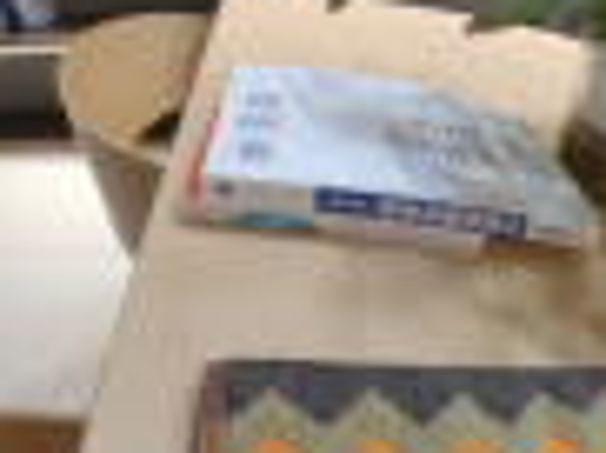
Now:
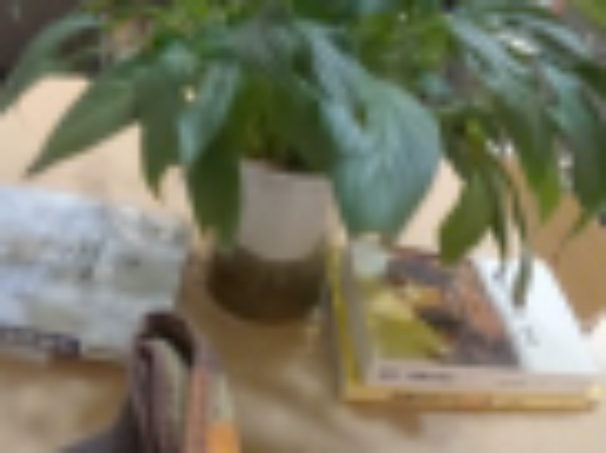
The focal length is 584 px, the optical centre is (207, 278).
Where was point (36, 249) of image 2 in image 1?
[415, 130]
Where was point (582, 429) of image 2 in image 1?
out of view
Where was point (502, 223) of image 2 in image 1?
out of view
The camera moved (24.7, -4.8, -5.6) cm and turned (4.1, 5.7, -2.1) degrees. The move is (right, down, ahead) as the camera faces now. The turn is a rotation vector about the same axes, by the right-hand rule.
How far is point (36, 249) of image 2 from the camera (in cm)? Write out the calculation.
Match in image 1: (415, 130)
Lens distortion: too large to triangulate
Depth by eye ≈ 45.3 cm
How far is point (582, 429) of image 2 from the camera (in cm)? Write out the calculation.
Match in image 1: out of view, so can't triangulate
Depth by eye ≈ 38.5 cm
